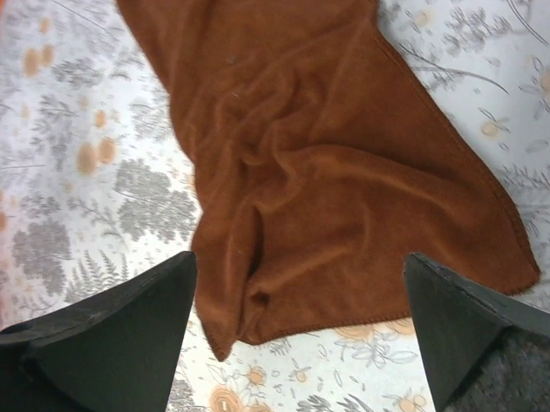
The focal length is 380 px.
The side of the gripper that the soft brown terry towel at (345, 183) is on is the right.
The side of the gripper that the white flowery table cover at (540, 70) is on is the right.
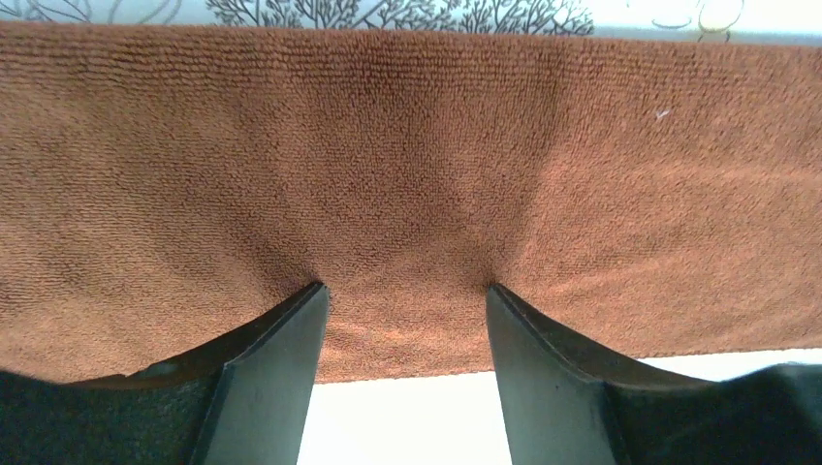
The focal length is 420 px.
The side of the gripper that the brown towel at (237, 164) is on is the left.
